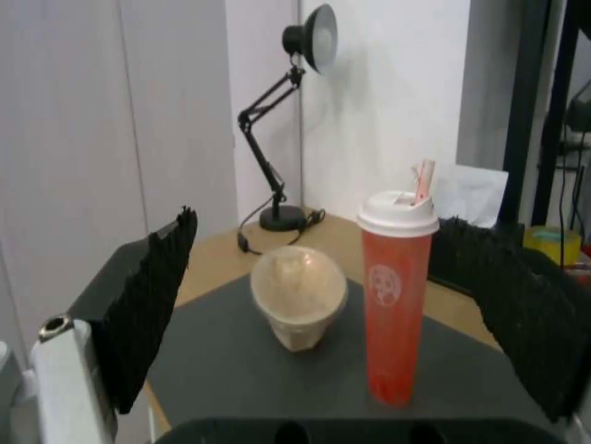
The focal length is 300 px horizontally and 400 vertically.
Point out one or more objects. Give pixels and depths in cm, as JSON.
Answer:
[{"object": "cup", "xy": [394, 296], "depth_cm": 32.0}]

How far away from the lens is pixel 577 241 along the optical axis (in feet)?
2.530

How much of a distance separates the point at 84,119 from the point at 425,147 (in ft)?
3.412

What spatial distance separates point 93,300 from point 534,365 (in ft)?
0.388

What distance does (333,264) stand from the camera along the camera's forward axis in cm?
50.5

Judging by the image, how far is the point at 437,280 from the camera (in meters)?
0.604

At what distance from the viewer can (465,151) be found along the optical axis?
74.8 centimetres

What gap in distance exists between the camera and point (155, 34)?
105.8cm

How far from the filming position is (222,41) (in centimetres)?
123.0

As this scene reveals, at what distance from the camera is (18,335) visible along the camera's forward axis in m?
0.921

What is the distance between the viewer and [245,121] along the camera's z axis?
0.961 meters

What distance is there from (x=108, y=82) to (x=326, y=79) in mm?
726

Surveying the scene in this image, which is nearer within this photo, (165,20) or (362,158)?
(362,158)

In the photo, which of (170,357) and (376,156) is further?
(376,156)

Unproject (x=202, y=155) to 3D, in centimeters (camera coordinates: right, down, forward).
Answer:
(-39.1, -20.6, 124.5)

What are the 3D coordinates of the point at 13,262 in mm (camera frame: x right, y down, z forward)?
(-845, 91, 888)

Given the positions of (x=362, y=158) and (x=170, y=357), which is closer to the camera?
(x=170, y=357)

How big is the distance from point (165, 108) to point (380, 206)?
3.382 feet
